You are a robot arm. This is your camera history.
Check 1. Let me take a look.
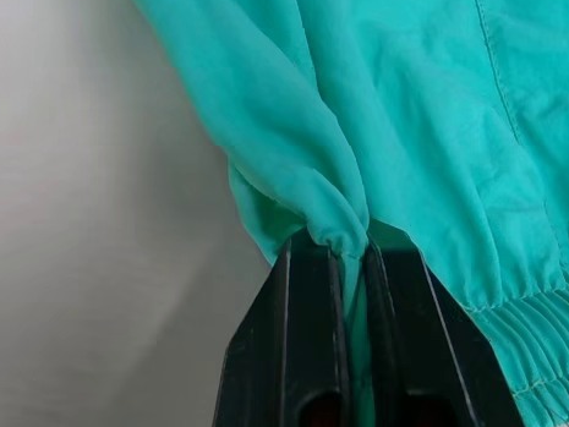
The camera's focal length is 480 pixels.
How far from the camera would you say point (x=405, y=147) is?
117 mm
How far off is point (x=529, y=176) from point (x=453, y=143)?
26 mm
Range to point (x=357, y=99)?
111 mm
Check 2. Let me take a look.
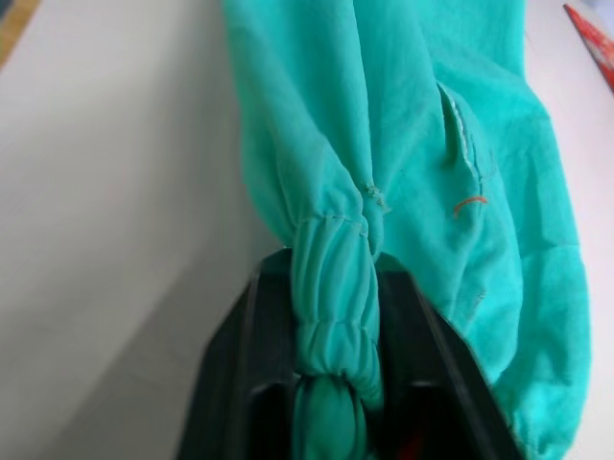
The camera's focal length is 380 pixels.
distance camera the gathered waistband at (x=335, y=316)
61 mm
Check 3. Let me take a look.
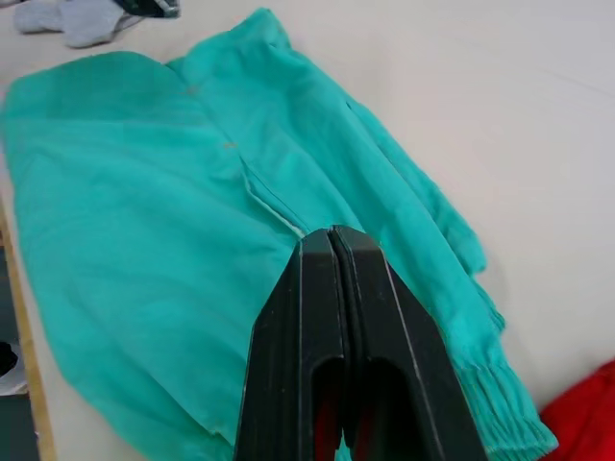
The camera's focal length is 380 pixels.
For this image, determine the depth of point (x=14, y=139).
259 mm
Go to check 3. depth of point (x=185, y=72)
305 mm
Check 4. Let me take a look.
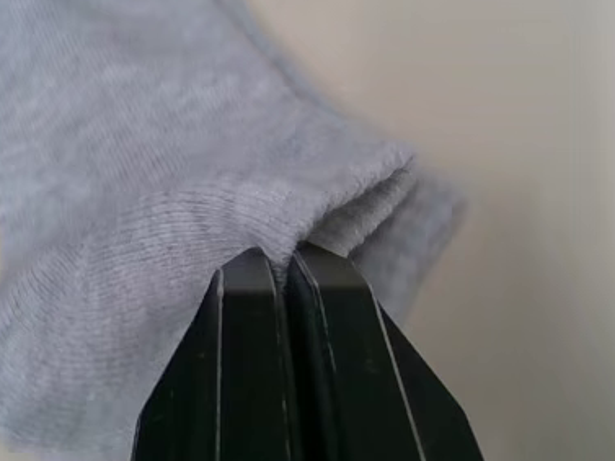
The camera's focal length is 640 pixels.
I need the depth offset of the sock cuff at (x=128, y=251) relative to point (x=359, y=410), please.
47 mm
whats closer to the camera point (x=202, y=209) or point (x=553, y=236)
point (x=202, y=209)
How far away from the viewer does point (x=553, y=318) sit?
120 mm
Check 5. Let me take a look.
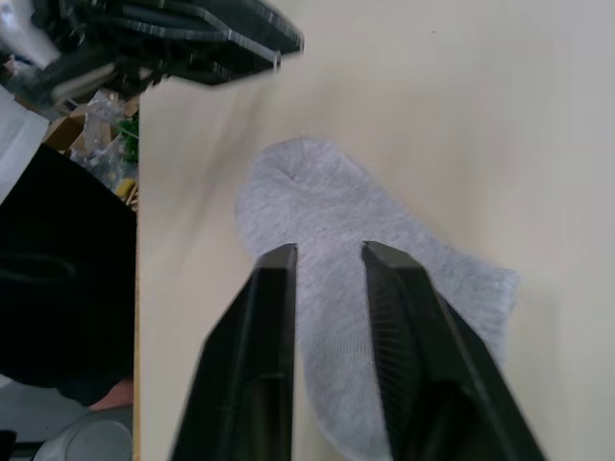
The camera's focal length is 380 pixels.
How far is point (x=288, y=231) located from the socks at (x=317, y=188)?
29 mm
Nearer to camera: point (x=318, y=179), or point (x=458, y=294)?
point (x=458, y=294)
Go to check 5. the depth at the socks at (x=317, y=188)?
197 mm
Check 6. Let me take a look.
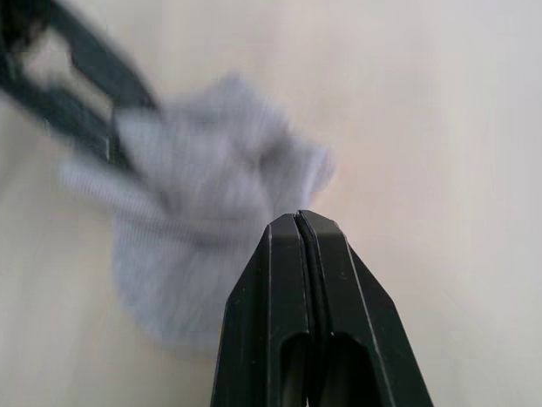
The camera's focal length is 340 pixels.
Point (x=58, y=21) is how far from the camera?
129 mm
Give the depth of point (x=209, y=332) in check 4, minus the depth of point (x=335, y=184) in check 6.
-65 mm
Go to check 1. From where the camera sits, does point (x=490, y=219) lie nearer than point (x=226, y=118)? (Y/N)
N
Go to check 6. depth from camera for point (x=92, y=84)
129 mm
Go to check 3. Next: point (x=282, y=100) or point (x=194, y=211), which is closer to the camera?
point (x=194, y=211)
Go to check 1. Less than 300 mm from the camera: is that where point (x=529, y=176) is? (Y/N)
Y
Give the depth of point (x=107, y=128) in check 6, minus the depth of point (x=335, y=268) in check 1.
52 mm
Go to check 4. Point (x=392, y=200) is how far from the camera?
114 mm
